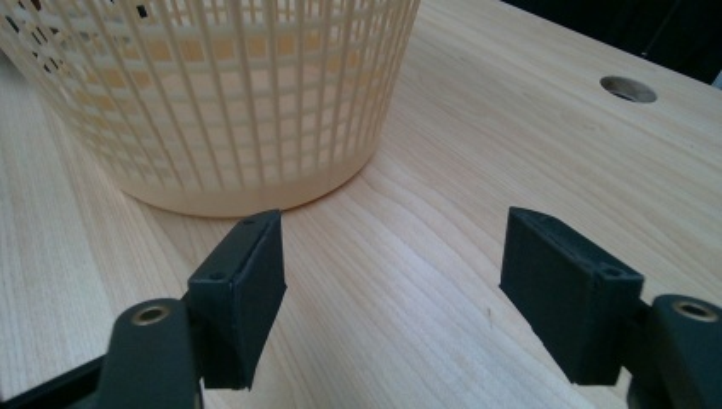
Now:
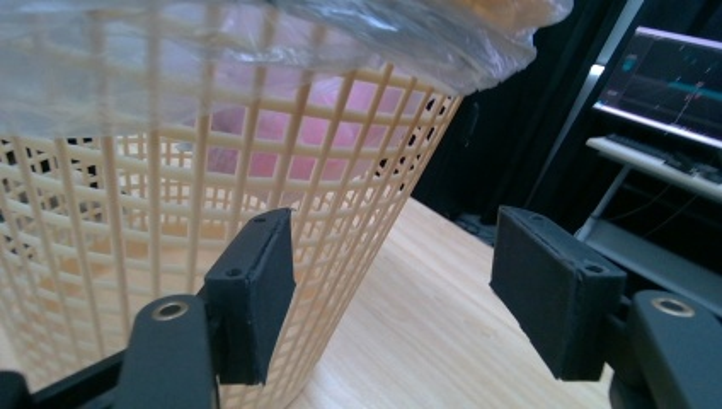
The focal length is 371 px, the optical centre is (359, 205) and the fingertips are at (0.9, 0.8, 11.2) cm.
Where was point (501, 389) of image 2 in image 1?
[604, 178]
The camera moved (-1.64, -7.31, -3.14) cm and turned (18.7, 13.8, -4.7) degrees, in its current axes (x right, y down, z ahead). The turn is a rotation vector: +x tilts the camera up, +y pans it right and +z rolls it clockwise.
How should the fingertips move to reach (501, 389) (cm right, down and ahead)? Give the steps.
Match in image 1: (604, 178)
Lens distortion: small
Corrected for the turn = (604, 178) rotated by (-18.7, -13.8, 4.7) degrees = (494, 313)
Parallax in y = 313 - 389 = -76 px
Pixels from centre = 313 - 205 = 108 px
Depth = (focal length * move down - pixels from centre * move ahead) / parallax = (371 * (-7.31) - 108 * (-3.14)) / (-76) = (-2712.01 - (-339.12)) / (-76) = -2372.89 / (-76) = 31.2 cm
Right of the camera: about 12.1 cm
Down from the camera: about 15.6 cm
From the fingertips = (right, down, depth) - fingertips = (12.1, 15.6, 31.2) - (0.9, 0.8, 11.2) = (11.2, 14.8, 20.0) cm
Is that point where the fingertips would close? no
